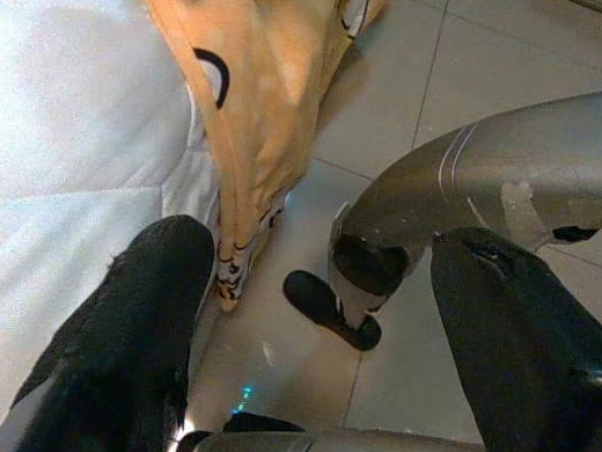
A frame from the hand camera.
### Which sits closer to the camera, the point at (440, 261) or the point at (214, 99), in this frame?
The point at (440, 261)

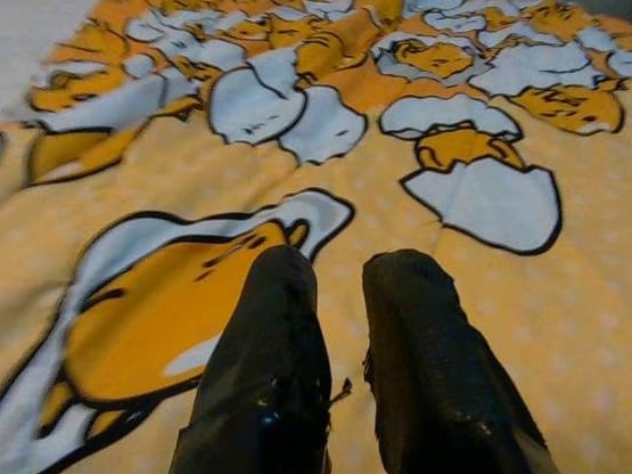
### Which sits closer to the camera, the point at (531, 75) or the point at (30, 243), in this frame?
The point at (30, 243)

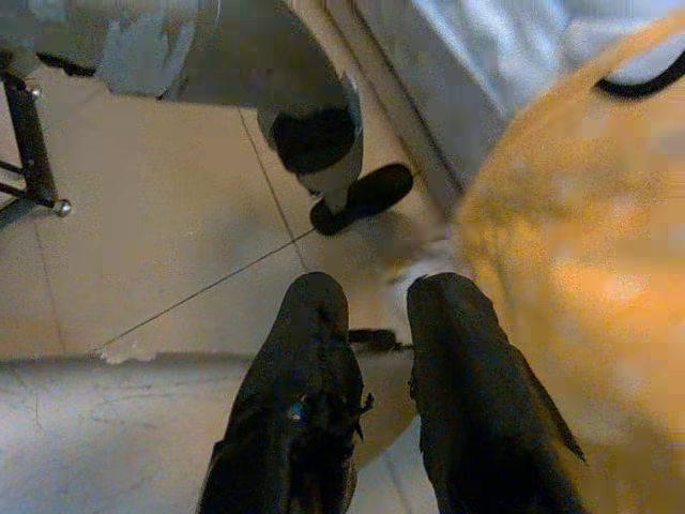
### Which sits closer to the camera, the point at (229, 275) or the point at (28, 272), in this frame?
The point at (229, 275)

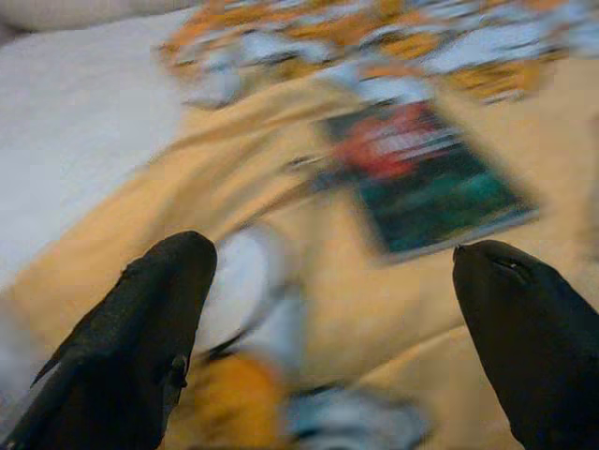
### Which sits closer to the camera, the point at (165, 386) or the point at (246, 249), in this frame?
The point at (165, 386)

